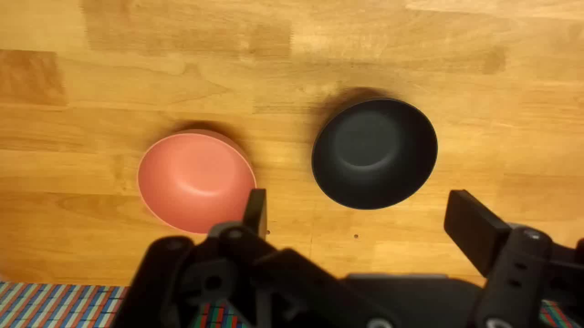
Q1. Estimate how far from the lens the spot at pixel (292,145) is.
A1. 52 centimetres.

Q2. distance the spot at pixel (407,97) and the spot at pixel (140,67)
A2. Around 38 centimetres, point to point.

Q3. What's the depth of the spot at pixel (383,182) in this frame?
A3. 52 centimetres from the camera.

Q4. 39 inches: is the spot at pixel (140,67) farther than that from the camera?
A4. no

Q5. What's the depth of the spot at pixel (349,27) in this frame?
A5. Its depth is about 44 centimetres.

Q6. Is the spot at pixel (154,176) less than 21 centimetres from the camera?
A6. no

